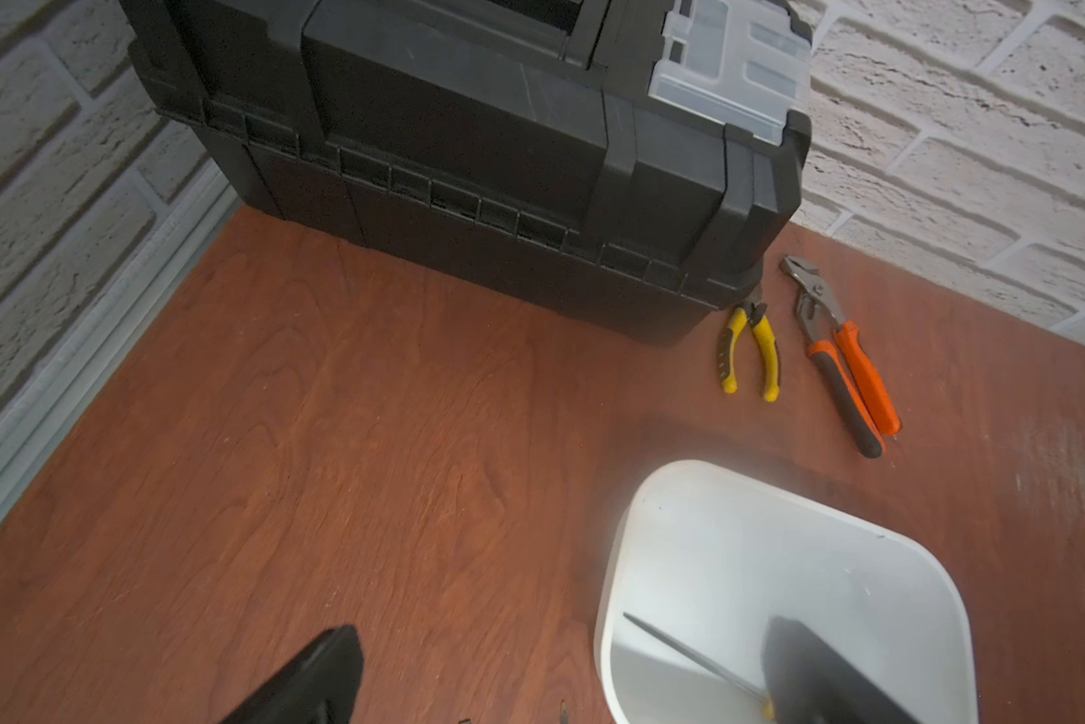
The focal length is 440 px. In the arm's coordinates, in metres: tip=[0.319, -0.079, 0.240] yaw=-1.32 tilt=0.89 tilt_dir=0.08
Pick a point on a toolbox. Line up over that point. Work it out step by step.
Toolbox: pixel (560, 143)
Spot straight below the gripper: (496, 606)
Error right in the image ≈ 0.012 m
Error up in the image ≈ 0.226 m
Image right, in the arm's axes = (cos(yaw), sin(yaw)) = (cos(-1.32), sin(-1.32)) = (0.248, -0.969)
Image up, in the arm's axes = (-sin(yaw), cos(yaw)) = (0.969, 0.248)
Move = error right · image right + error up · image up = 0.012 · (0.248, -0.969) + 0.226 · (0.969, 0.248) = (0.222, 0.044) m
Target = tip + move = (0.319, -0.079) + (0.222, 0.044) = (0.541, -0.035) m
Distance to move = √(0.222² + 0.044²) = 0.226 m
Lined up already (within 0.02 m)? 0.226 ≥ 0.02, so no
